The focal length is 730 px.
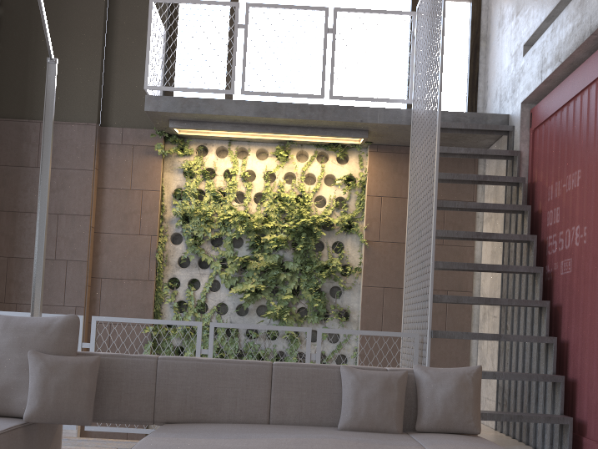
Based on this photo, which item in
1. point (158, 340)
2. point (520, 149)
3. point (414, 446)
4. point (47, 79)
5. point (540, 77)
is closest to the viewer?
point (414, 446)

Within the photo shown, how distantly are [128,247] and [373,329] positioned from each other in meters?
2.86

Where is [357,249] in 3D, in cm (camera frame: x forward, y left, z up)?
(830, -66, -28)

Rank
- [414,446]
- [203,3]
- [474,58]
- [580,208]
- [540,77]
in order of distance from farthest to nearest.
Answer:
[474,58], [203,3], [540,77], [580,208], [414,446]

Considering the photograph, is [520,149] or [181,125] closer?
[520,149]

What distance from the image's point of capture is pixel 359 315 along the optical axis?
807 centimetres

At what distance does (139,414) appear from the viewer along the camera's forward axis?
3820 millimetres

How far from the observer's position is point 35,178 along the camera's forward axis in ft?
26.5

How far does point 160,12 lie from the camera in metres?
8.52

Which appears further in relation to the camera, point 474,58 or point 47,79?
point 474,58

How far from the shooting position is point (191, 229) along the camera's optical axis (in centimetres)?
826

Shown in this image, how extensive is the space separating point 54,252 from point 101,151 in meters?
1.24

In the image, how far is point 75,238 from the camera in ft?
26.2

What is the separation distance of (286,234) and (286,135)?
107 cm

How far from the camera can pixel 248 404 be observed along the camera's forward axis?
12.6ft

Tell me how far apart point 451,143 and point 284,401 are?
16.1ft

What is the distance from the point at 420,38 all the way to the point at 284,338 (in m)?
3.43

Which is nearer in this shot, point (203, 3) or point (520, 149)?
point (520, 149)

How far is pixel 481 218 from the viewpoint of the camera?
8198 millimetres

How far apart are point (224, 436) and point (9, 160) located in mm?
5794

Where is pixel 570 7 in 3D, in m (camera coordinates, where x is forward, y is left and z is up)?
(6.05, -2.15, 1.70)

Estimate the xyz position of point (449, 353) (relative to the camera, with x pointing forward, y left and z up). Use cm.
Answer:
(796, -165, -142)

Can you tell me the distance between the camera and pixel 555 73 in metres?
6.37
